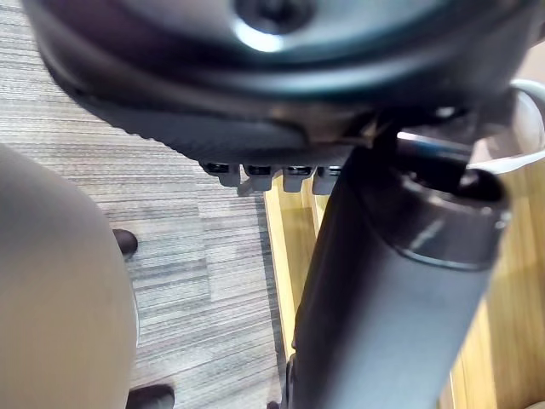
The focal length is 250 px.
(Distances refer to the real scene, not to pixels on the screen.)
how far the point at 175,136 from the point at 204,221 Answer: 20.3 inches
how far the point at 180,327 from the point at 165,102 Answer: 22.3 inches
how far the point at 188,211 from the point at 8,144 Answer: 12.1 inches
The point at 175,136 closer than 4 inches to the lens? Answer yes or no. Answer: yes
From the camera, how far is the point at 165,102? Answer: 1.9 inches
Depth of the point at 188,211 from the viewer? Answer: 21.2 inches
